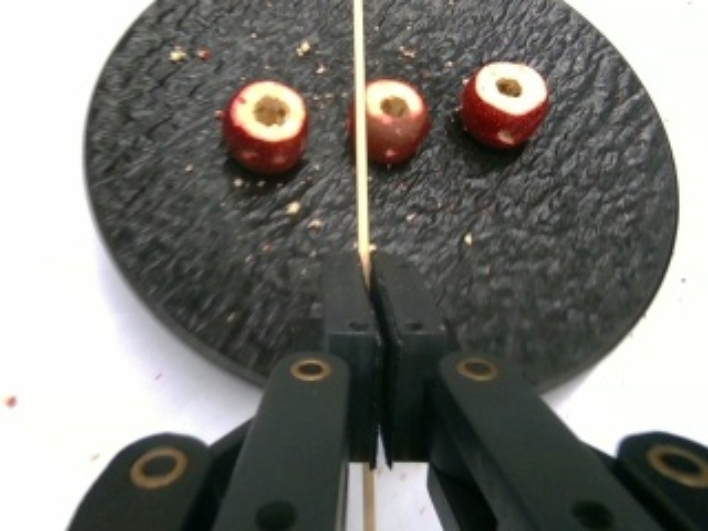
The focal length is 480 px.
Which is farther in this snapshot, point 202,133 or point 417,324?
point 202,133

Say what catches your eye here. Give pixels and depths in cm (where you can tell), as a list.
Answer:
- round black textured plate (180, 275): 14.1 cm
- thin wooden skewer (359, 133)

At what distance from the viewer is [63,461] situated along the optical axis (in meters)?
0.133

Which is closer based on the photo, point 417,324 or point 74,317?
point 417,324

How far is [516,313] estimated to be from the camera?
0.155 metres

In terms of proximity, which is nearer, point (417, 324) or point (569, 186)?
point (417, 324)

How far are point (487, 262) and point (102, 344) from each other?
0.130m

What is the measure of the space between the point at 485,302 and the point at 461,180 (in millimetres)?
50

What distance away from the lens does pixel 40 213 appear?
0.164 metres

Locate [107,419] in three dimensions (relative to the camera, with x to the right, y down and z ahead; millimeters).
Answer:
(-74, 46, 139)

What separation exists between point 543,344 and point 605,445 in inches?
1.63

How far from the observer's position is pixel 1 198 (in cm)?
16.4

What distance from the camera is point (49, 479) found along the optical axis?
5.13 inches

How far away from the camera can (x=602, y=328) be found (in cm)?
15.0

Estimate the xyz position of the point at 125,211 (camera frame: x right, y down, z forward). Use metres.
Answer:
(-0.072, -0.017, 0.146)

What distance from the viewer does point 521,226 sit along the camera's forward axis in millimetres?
174

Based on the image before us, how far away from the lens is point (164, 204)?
0.152 metres

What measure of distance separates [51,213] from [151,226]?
49 millimetres
